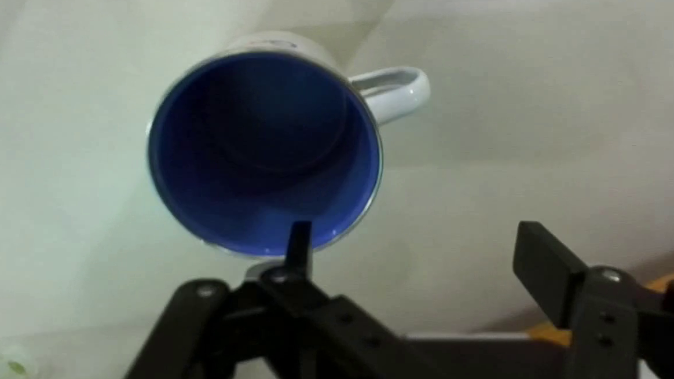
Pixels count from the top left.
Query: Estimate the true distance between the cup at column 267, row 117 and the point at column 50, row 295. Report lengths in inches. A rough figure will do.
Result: 9
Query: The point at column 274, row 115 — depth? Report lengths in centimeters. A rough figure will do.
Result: 23
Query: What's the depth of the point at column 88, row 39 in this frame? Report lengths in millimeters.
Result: 223
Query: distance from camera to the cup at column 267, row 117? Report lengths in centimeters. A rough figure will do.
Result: 23
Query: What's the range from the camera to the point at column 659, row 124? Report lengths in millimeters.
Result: 271
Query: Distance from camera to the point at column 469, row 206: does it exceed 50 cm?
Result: no
